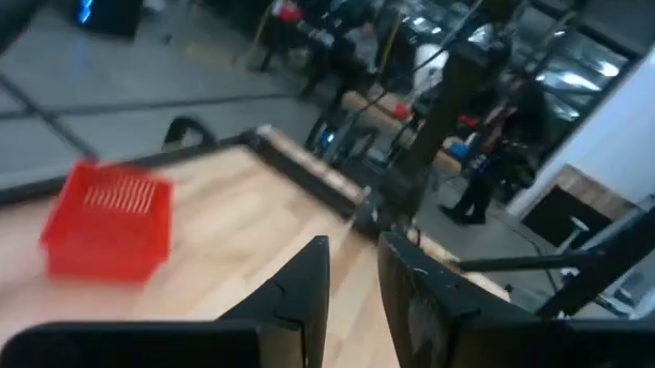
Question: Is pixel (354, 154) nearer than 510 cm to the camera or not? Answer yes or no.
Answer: Yes

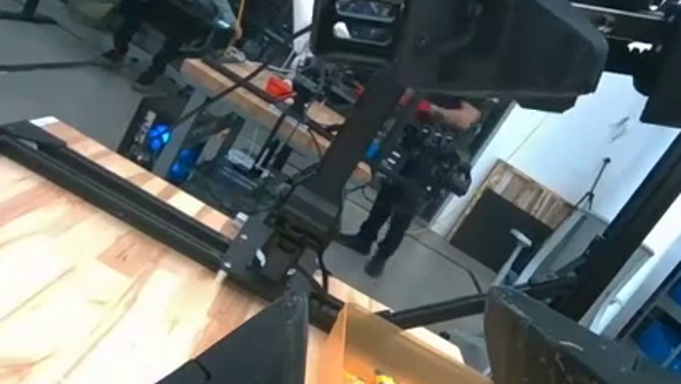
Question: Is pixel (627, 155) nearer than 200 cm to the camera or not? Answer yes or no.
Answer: No

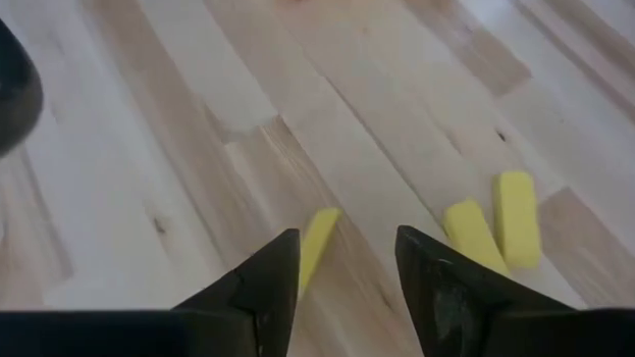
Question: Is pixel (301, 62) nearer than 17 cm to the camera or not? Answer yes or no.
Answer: No

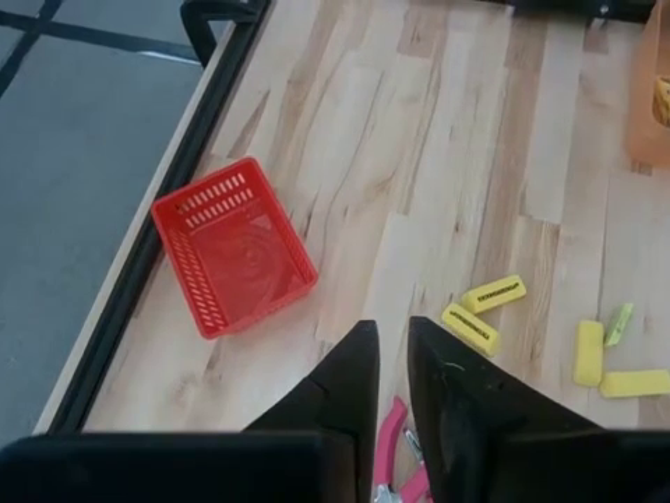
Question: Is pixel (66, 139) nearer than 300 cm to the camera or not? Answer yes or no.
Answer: Yes

